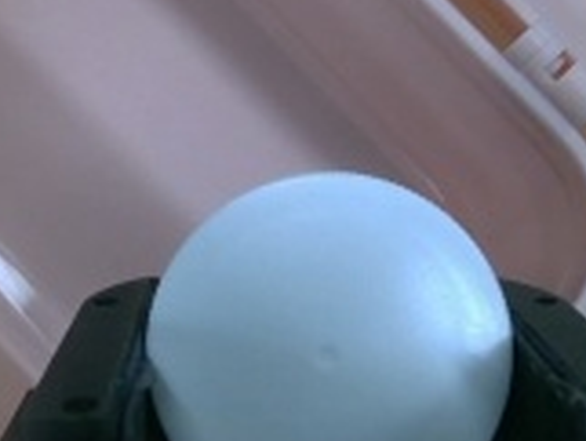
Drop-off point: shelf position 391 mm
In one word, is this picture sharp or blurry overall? Blurry
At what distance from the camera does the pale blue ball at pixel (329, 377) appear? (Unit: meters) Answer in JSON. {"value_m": 0.084}
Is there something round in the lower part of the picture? Yes, there is a large round object there.
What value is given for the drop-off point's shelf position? The shelf position given is 391 mm.
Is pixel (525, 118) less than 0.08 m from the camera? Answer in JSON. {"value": false}
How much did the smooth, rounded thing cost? I can't tell its price from a photo.
